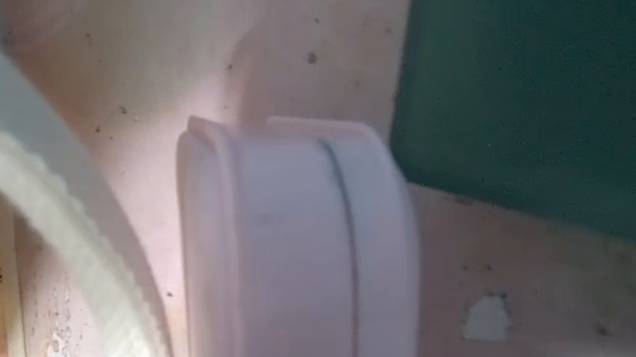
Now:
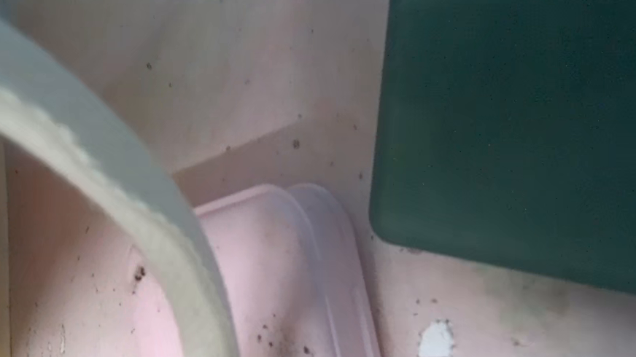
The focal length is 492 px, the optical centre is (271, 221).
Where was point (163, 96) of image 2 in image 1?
[155, 5]
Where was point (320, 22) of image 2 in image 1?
out of view
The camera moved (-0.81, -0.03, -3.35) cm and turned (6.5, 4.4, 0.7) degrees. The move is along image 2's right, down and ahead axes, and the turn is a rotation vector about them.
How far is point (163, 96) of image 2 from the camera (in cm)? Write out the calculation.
Match in image 1: (155, 5)
Lens distortion: small, but non-square pixels can throw off triangulation
Depth: about 19.9 cm
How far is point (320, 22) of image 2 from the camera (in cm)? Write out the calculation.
Match in image 1: out of view, so can't triangulate
Depth: about 15.2 cm
